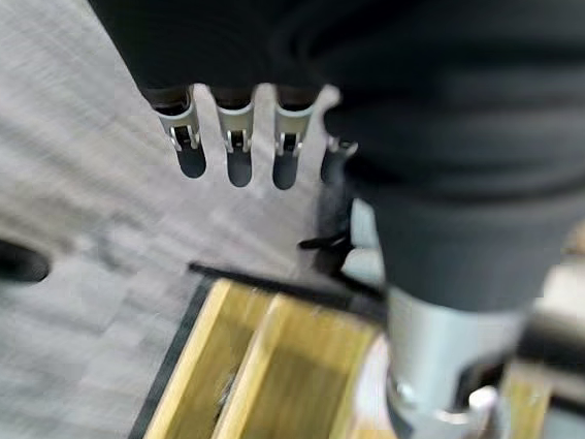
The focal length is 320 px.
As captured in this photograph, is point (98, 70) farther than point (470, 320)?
Yes

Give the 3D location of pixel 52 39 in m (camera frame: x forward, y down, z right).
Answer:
(0.542, -0.300, -0.402)

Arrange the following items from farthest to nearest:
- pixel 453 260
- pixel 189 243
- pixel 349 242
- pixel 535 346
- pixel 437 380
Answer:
pixel 349 242 → pixel 189 243 → pixel 535 346 → pixel 437 380 → pixel 453 260

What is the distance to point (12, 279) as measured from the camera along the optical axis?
49.4 cm

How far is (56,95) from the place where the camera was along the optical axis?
0.54 metres

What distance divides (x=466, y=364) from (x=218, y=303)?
557 millimetres

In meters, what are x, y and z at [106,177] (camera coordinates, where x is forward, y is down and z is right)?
(0.589, -0.077, -0.340)

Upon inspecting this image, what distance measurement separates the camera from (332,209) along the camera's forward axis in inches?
36.54

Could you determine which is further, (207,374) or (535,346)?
(207,374)

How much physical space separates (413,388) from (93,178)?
629 mm

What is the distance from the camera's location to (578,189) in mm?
51

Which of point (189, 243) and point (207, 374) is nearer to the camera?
point (207, 374)

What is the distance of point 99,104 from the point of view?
1.913 ft

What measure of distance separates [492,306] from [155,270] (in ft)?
2.15

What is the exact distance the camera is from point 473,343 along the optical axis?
84mm

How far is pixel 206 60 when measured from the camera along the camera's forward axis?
3.01 inches

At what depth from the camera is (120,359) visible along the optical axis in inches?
23.47

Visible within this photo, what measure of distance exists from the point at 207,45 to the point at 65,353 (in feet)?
2.19

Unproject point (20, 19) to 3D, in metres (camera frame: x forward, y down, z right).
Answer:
(0.517, -0.322, -0.437)

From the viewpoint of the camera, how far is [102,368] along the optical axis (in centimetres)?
57.9

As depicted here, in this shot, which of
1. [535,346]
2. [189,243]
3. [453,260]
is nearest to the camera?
[453,260]

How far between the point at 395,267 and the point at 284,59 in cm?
5.4

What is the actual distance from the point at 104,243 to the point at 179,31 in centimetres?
61.6
